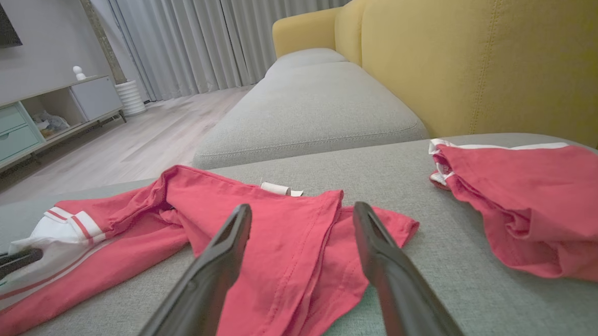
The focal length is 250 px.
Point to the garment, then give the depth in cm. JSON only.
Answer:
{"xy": [278, 232], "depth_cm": 19.0}

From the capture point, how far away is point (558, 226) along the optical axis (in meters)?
0.133

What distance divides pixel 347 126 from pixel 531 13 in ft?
1.124

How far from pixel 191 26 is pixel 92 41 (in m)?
1.113

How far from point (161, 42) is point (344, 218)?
403.9 cm

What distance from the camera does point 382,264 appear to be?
7.3 centimetres

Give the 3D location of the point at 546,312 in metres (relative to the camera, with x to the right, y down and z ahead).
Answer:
(0.145, 0.084, 0.133)

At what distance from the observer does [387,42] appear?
94.0cm

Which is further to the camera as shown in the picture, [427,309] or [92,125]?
[92,125]

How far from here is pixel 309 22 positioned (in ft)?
8.138

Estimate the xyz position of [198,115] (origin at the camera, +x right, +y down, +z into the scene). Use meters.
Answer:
(-0.961, -0.498, 2.460)

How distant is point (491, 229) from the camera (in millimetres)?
167

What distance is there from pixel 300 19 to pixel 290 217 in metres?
2.724

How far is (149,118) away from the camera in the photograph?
2729 millimetres

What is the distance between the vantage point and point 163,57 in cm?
346.3

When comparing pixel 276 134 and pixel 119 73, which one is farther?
pixel 119 73

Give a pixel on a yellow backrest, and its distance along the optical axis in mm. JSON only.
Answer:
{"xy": [482, 53], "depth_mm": 451}

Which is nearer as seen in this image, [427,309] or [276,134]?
[427,309]

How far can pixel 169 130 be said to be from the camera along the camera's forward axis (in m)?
2.141
